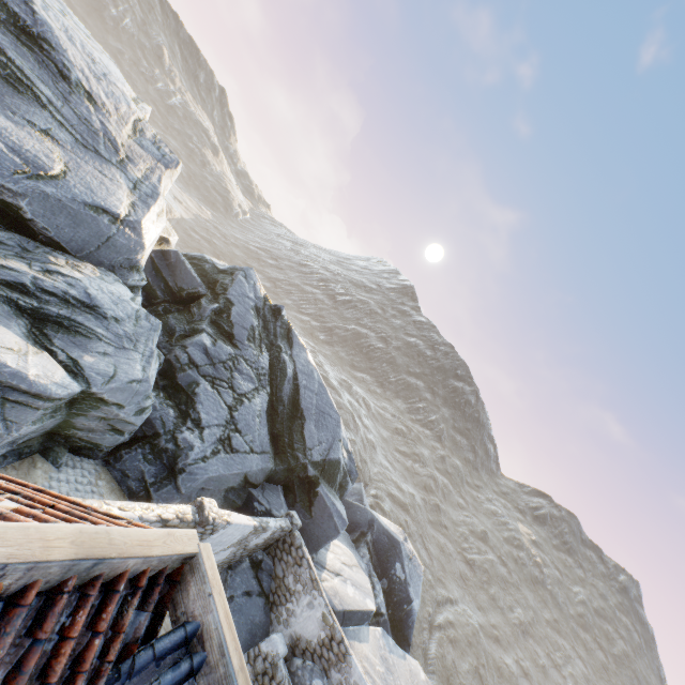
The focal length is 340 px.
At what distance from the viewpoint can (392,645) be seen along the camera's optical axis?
1594 cm

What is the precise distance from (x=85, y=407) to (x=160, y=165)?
11.8 meters

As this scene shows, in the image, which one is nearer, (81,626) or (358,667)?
(81,626)

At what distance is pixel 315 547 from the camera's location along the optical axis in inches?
615

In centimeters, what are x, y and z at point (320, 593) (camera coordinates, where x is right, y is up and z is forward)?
(-80, -912, 1245)

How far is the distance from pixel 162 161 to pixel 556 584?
9256 cm

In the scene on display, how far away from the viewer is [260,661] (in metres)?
11.2

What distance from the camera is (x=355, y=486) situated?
88.3 ft

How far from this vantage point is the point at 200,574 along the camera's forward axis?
2615mm

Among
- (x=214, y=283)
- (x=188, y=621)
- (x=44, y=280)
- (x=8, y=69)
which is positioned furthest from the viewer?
(x=214, y=283)

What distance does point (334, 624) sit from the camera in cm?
1198

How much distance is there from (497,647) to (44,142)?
2324 inches

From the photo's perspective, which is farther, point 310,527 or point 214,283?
point 214,283

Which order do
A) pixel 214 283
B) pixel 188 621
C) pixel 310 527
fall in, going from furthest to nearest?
pixel 214 283 > pixel 310 527 > pixel 188 621

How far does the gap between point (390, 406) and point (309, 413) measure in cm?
6181

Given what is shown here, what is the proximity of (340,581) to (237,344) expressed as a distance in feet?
39.1

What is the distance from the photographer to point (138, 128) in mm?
15188

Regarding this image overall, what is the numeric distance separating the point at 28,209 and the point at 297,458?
1304 cm

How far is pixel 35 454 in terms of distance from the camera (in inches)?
357

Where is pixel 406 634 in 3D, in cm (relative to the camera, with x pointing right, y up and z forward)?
(343, -1570, 1844)

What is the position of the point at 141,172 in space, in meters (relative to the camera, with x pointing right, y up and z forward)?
(-8.28, 7.00, 14.13)

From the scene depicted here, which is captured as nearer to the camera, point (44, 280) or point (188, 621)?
point (188, 621)

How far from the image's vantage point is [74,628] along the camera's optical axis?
1.89m
